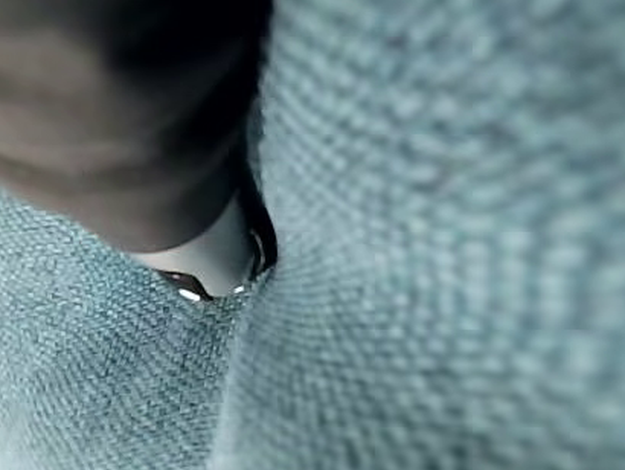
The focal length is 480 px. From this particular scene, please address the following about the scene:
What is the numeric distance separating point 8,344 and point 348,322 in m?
0.10

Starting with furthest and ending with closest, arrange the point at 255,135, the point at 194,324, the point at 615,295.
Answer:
the point at 194,324
the point at 255,135
the point at 615,295

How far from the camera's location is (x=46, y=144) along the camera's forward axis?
0.06 metres

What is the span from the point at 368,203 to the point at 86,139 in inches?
1.49

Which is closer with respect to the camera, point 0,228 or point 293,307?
point 293,307

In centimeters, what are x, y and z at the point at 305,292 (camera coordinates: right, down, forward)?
(-0.1, 1.0, 8.7)

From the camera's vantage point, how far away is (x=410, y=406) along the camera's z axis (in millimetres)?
66

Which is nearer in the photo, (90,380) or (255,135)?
(255,135)

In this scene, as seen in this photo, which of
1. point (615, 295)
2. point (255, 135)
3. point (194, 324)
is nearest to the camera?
point (615, 295)

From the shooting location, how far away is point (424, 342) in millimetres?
65

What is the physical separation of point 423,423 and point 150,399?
2.68 inches

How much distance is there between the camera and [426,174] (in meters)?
0.06

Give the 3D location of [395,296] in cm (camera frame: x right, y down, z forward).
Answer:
(1.1, 0.9, 6.9)

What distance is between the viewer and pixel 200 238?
90 millimetres

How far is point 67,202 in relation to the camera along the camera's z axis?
69mm

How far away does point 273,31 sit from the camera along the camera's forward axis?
67 mm

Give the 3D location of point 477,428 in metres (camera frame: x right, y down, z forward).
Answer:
(0.019, 0.022, 0.058)

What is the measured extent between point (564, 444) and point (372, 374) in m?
0.03

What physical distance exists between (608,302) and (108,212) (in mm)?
65

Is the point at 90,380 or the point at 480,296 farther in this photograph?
the point at 90,380

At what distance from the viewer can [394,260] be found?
6.7 cm

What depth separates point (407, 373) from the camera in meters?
0.07

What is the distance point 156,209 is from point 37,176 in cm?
1.9
